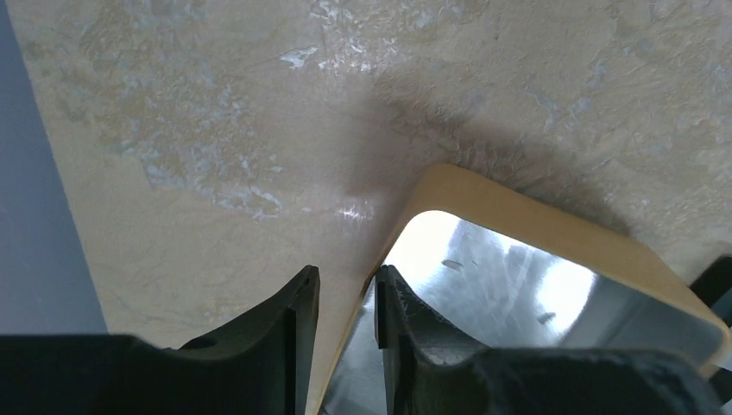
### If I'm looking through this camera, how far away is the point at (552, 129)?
6.1 inches

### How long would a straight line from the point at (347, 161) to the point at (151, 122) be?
3.8 inches

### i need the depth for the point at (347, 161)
6.8 inches

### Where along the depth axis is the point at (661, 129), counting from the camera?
5.9 inches

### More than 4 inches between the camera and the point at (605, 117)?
Yes

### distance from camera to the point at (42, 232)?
8.3 inches

